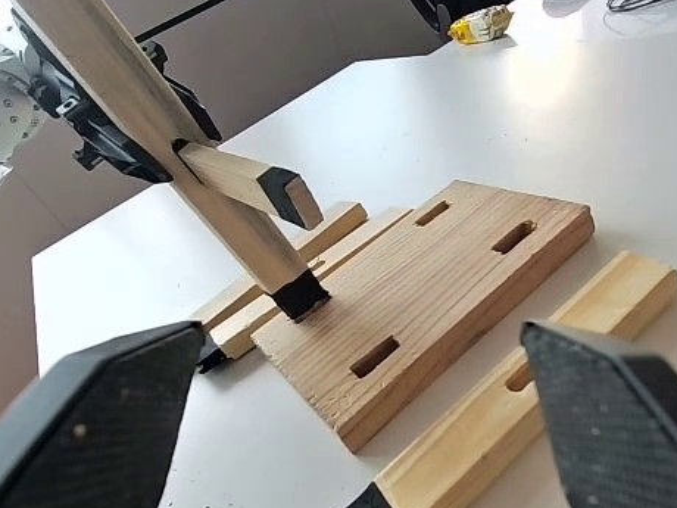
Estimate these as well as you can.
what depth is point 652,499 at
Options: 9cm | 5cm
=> 5cm
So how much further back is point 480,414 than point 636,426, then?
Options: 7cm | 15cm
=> 15cm
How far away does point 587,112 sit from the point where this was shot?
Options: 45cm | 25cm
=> 45cm
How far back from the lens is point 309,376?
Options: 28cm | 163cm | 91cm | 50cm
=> 28cm
